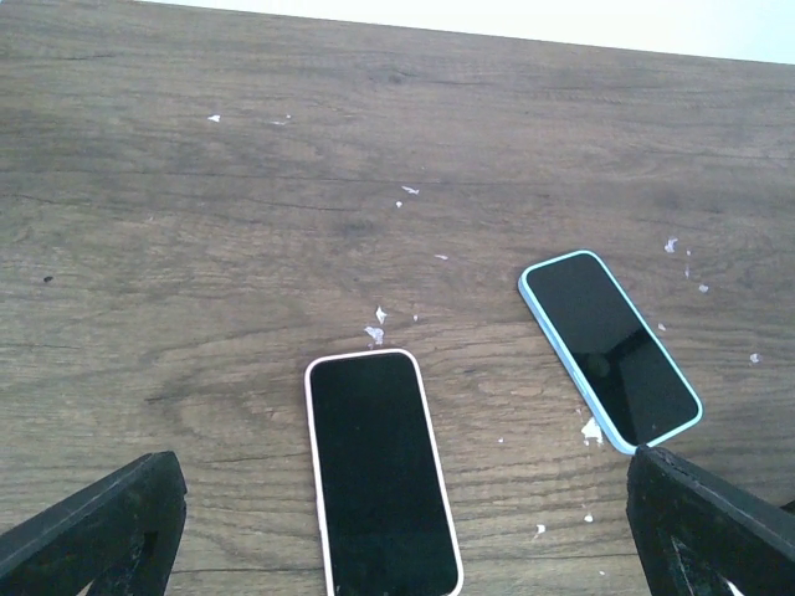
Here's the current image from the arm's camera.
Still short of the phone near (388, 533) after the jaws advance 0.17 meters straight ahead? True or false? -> False.
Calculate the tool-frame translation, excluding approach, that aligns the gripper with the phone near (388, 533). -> 0.009 meters to the left, 0.163 meters down.
